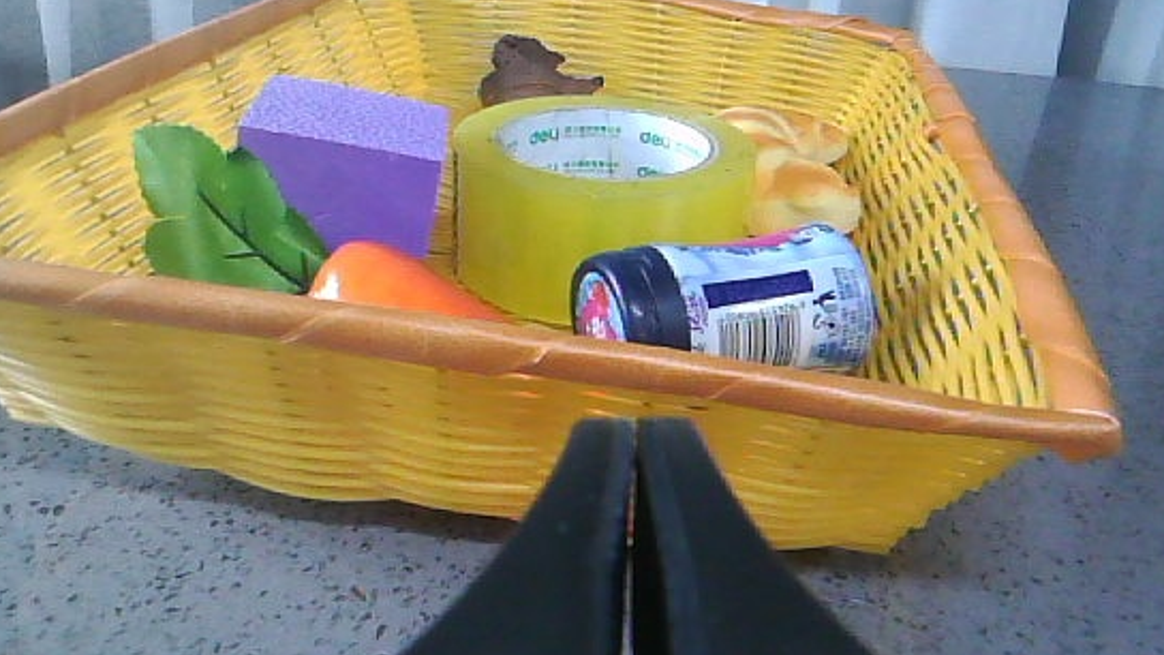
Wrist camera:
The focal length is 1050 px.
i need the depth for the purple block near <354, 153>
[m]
0.319 meters.
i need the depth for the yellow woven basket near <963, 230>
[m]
0.329 meters.
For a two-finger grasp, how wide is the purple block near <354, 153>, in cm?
5.5 centimeters.
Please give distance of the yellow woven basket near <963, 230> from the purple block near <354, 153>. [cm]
18.9 centimeters.
